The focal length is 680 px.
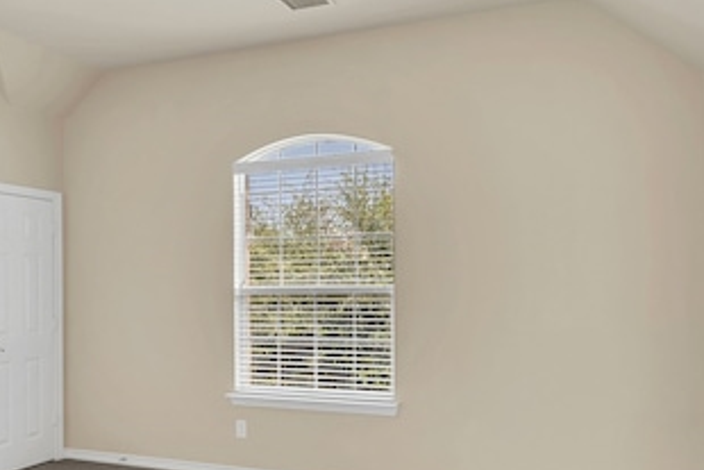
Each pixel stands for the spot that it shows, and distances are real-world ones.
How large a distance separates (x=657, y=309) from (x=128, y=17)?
136 inches

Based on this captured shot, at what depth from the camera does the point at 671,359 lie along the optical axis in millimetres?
3499

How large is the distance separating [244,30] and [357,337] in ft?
6.71

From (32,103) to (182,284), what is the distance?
5.53 feet

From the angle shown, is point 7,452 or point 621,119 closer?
point 621,119

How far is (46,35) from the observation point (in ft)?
14.9

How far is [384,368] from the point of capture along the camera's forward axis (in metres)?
4.20

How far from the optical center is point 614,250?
12.0 ft

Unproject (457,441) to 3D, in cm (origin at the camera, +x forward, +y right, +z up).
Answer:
(393, 64, -125)

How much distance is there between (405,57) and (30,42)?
2464mm

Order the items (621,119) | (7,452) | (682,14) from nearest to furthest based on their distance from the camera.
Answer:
(682,14)
(621,119)
(7,452)

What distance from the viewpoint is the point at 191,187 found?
4841 millimetres

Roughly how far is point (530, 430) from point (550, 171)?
149 centimetres

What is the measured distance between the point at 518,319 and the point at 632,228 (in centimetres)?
80

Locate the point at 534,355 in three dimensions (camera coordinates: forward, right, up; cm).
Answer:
(377, 106, -70)

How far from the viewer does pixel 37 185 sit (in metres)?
5.10

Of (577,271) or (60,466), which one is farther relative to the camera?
(60,466)

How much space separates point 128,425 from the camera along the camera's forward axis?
494 centimetres

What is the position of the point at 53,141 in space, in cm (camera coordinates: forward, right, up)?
(527, -221, 67)

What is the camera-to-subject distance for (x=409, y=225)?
4.15m

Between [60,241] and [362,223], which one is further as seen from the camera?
[60,241]

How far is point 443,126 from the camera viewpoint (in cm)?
410

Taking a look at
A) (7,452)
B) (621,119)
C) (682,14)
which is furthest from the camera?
(7,452)
